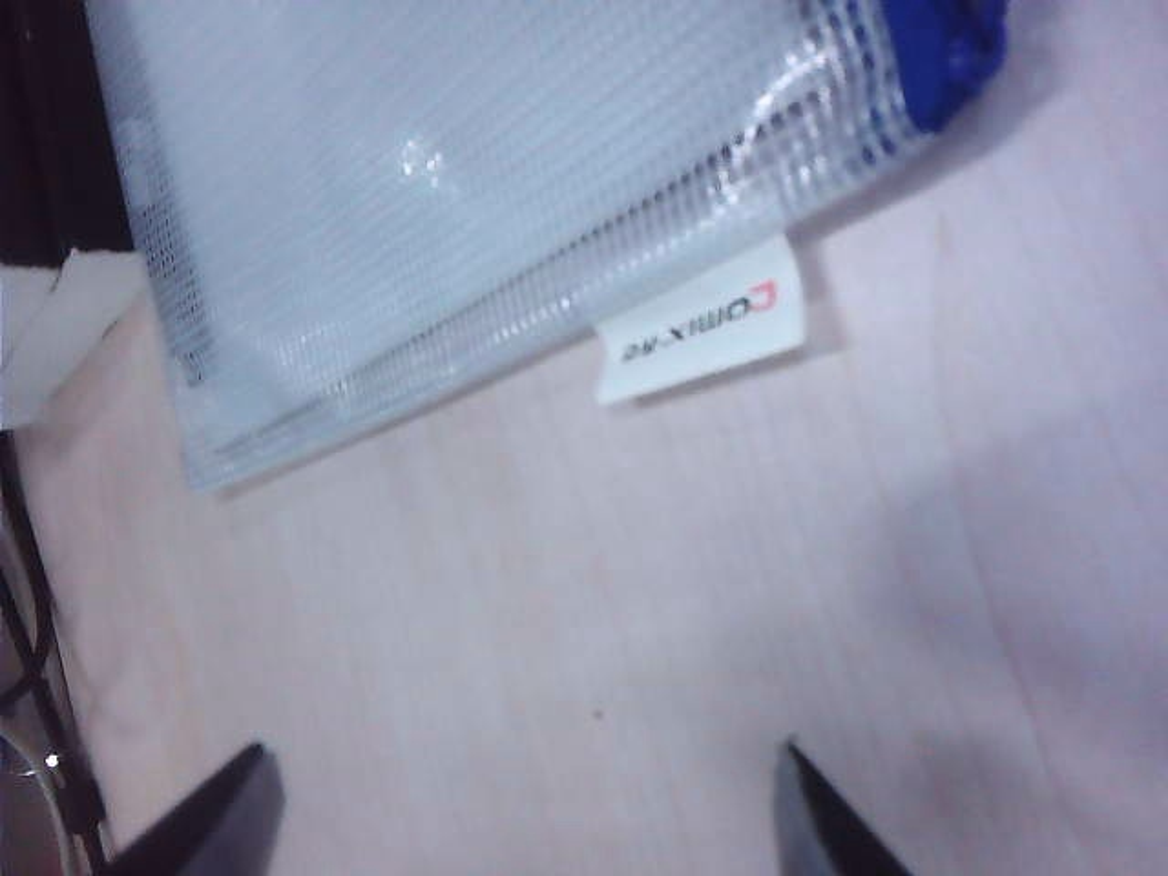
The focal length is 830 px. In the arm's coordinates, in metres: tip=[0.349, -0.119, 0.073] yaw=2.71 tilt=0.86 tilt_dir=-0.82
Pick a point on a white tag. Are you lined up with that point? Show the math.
White tag: at (703, 340)
Where the gripper would land if lowered vertically: (772, 645)
Offset right in the picture ≈ -0.016 m
Offset up in the picture ≈ 0.047 m
Picture right, in the arm's axes = (cos(yaw), sin(yaw)) = (cos(2.71), sin(2.71)) = (-0.908, 0.418)
Picture up, in the arm's axes = (-sin(yaw), cos(yaw)) = (-0.418, -0.908)
Move = offset right × picture right + offset up × picture up = -0.016 × (-0.908, 0.418) + 0.047 × (-0.418, -0.908) = (-0.005, -0.049) m
New position = tip + move = (0.349, -0.119) + (-0.005, -0.049) = (0.344, -0.168) m
Distance to move = √((-0.005)² + (-0.049)²) = 0.049 m
Lined up (within 0.02 m)? 0.049 ≥ 0.02, so no
